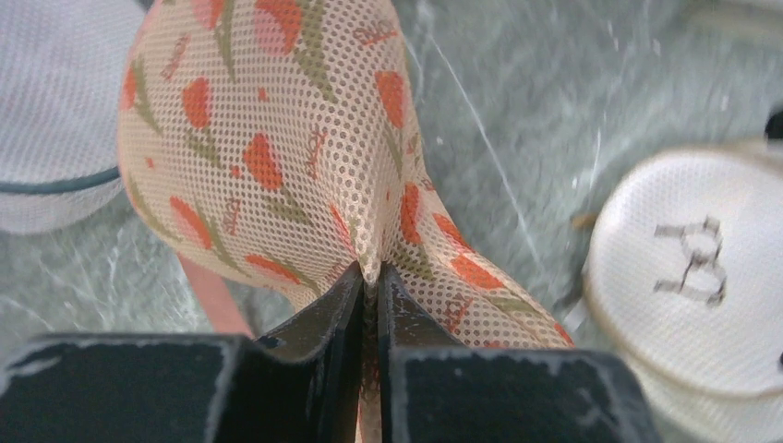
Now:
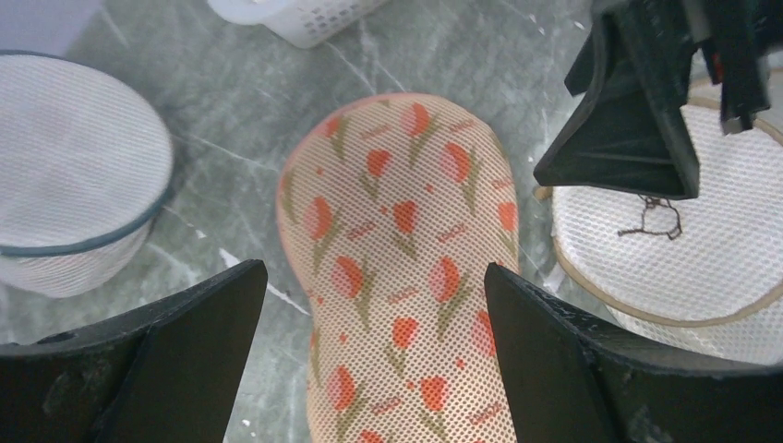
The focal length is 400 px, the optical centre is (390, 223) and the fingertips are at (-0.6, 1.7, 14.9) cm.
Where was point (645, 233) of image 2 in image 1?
[681, 295]
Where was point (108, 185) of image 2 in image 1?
[90, 115]
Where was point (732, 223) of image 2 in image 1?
[772, 303]
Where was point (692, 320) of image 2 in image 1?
[714, 389]
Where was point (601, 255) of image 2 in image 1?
[633, 302]
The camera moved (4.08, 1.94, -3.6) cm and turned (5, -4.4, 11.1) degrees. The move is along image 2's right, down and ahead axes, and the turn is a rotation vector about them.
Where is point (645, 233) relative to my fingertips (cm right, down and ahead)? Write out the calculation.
In image 1: (681, 295)
Lens distortion: small
With the camera's turn undone = (681, 295) rotated by (-5, 4.4, -11.1) degrees = (748, 272)
Disparity in x = 748 - 645 = 103 px
Pixels from centre = 748 - 390 = 358 px
Depth = (focal length * move right - pixels from centre * move ahead) / disparity = (400 * 4.08 - 358 * (-3.6)) / 103 = (1632 - (-1288.8)) / 103 = 2920.8 / 103 = 28.4 cm
Right of the camera: about 18.4 cm
Down from the camera: about 0.7 cm
From the fingertips = (right, down, depth) - fingertips = (18.4, 0.7, 28.4) - (-0.6, 1.7, 14.9) = (19.0, -1.0, 13.5) cm
Would the fingertips close on that exact spot? no
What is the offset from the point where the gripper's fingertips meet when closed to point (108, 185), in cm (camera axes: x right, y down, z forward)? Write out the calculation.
In image 1: (90, 115)
Lens distortion: small
With the camera's turn undone = (90, 115) rotated by (-5, 4.4, -11.1) degrees = (128, 209)
Disparity in y = 209 - 185 = 24 px
Pixels from centre = 209 - 223 = -14 px
Depth = (focal length * move down - pixels from centre * move ahead) / disparity = (400 * 1.94 - (-14) * (-3.6)) / 24 = (776 - 50.4) / 24 = 725.6 / 24 = 30.2 cm
Right of the camera: about -21.6 cm
Down from the camera: about -3.0 cm
From the fingertips = (right, down, depth) - fingertips = (-21.6, -3.0, 30.2) - (-0.6, 1.7, 14.9) = (-21.0, -4.7, 15.3) cm
Would the fingertips close on that exact spot? no
